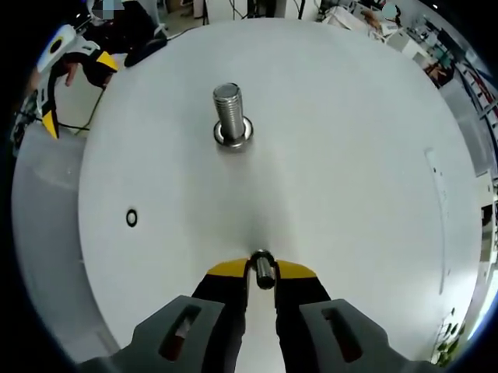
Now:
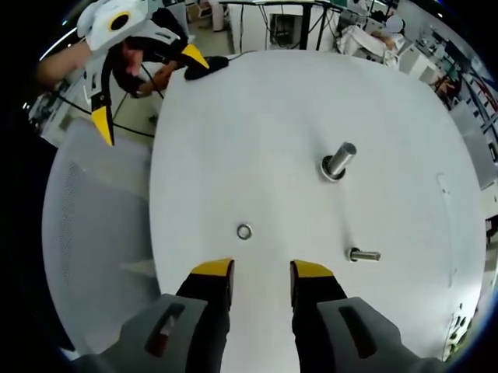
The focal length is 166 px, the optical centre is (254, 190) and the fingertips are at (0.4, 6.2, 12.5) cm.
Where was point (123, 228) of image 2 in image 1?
[62, 224]
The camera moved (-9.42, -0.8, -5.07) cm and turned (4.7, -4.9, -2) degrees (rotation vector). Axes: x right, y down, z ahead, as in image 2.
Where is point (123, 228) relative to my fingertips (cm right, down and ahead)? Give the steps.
In image 1: (62, 224)
Lens distortion: too large to triangulate
Estimated depth ≈ 18.6 cm
Right of the camera ≈ -19.7 cm
Down from the camera ≈ 5.8 cm
From the fingertips = (right, down, depth) - fingertips = (-19.7, 5.8, 18.6) - (0.4, 6.2, 12.5) = (-20.1, -0.4, 6.1) cm
Between the fingers? no
